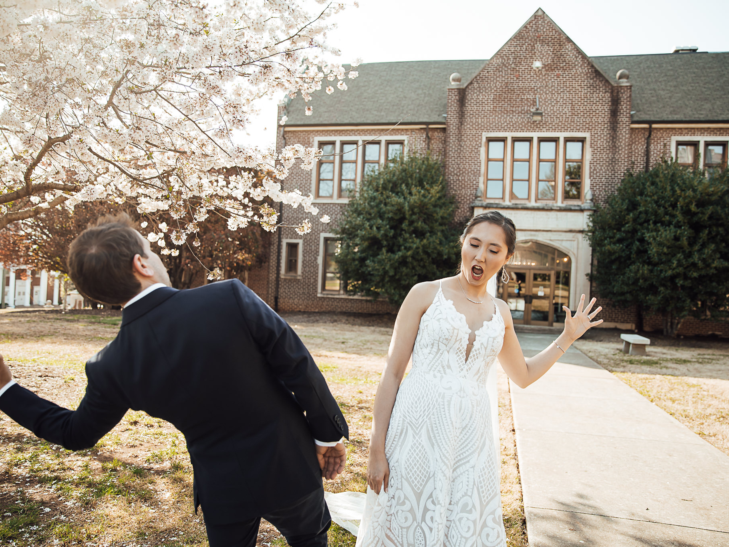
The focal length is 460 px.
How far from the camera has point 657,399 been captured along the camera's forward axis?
697 centimetres

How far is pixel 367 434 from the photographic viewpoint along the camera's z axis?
4917mm

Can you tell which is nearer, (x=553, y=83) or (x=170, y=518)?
(x=170, y=518)

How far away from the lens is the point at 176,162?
521 centimetres

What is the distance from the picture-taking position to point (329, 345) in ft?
39.0

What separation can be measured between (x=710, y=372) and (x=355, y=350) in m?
7.51

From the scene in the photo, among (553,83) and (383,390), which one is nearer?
(383,390)

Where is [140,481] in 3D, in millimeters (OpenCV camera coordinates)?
(-1710, 1587, 3486)

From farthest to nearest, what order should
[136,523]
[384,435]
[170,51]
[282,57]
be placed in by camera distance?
1. [282,57]
2. [170,51]
3. [136,523]
4. [384,435]

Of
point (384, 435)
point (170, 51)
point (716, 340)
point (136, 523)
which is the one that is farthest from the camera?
point (716, 340)

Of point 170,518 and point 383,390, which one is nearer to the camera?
point 383,390

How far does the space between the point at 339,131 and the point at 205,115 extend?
15.6 meters

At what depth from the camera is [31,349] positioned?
869cm

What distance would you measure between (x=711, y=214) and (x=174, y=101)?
52.5 feet

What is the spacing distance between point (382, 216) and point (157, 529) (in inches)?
569

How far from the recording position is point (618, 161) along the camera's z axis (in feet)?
57.2

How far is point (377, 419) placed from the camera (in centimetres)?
203

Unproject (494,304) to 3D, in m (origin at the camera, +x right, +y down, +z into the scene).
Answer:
(0.64, 0.15, 2.30)

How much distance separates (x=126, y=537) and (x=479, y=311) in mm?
2458

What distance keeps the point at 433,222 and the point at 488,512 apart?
15.1 metres

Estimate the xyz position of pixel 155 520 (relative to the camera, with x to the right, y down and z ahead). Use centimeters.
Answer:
(-135, 159, 294)

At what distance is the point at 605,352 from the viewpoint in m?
12.1

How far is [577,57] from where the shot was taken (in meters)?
17.6
